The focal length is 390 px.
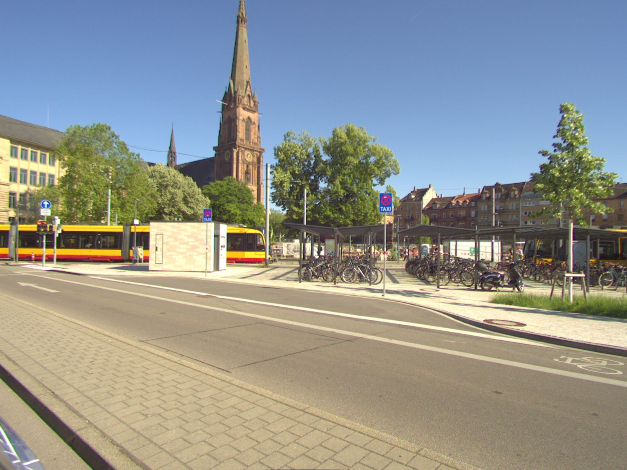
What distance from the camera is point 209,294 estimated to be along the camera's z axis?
42.4 ft

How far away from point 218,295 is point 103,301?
345 centimetres

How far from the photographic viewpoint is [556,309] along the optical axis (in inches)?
421

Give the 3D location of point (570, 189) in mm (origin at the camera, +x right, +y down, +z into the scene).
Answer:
(7165, -1239, 10980)

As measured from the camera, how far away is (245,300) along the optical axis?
1128 centimetres

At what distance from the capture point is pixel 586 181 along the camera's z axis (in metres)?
11.0

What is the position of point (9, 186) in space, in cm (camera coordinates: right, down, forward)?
(-5244, -818, 6688)

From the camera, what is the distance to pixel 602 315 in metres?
9.76

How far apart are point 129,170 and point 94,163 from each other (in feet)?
16.8

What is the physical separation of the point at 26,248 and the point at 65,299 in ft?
103

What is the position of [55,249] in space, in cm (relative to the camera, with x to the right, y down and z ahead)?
(-2053, 114, 3083)

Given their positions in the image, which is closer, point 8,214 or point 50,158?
point 50,158

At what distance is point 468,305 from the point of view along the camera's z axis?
431 inches

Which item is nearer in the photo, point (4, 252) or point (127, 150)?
point (4, 252)

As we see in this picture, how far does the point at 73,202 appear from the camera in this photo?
61.2 meters

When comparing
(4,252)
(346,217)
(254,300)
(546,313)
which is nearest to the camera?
(546,313)

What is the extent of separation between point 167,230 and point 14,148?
65883 millimetres

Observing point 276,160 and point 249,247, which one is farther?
point 276,160

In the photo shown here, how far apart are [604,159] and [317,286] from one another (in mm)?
10271

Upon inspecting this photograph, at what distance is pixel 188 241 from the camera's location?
22.2 metres

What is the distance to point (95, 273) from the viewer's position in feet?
71.5

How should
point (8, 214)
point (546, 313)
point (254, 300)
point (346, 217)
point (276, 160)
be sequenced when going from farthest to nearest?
point (8, 214), point (276, 160), point (346, 217), point (254, 300), point (546, 313)

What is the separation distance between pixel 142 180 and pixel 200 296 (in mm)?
59416
